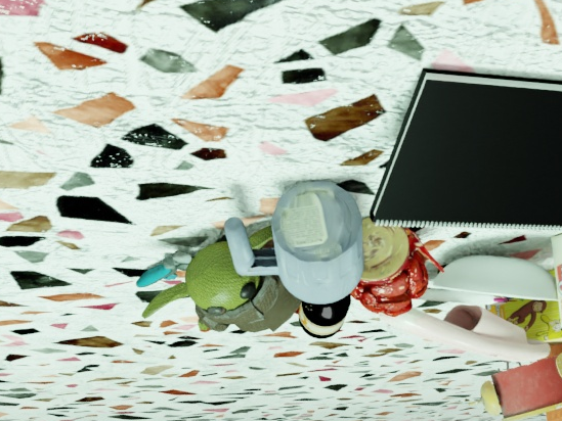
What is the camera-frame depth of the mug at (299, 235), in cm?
85.3
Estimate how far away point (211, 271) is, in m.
0.94
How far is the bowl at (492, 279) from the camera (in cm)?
107.3
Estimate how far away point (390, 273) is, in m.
0.91
